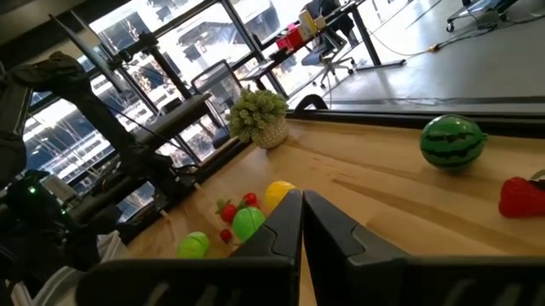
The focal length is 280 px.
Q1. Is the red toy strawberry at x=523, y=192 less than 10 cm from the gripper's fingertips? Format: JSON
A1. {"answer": false}

